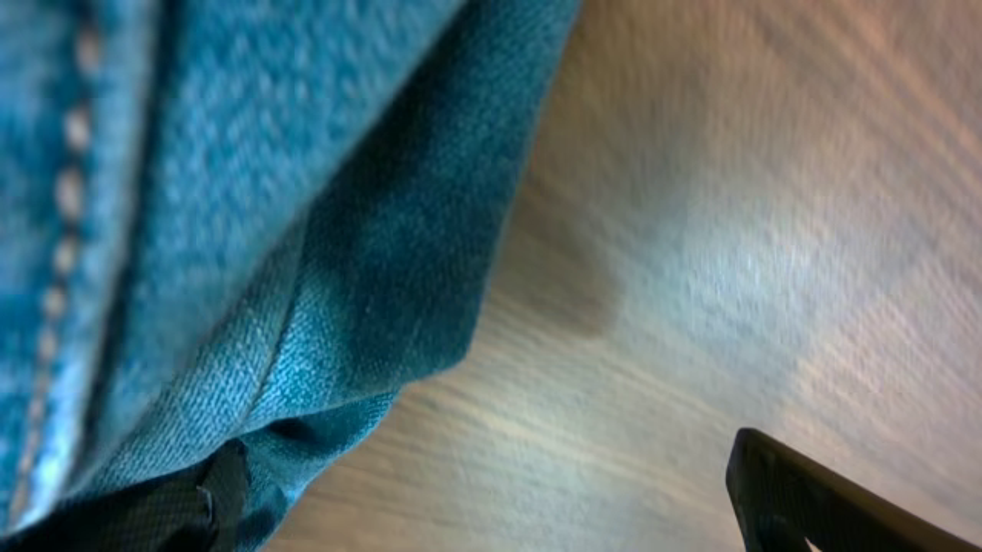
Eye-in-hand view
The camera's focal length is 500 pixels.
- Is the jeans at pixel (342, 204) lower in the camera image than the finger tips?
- No.
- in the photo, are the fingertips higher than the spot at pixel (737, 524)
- Yes.
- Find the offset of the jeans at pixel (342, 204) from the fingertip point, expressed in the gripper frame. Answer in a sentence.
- That's 0.9 inches to the left, 1.9 inches up and 0.2 inches forward.
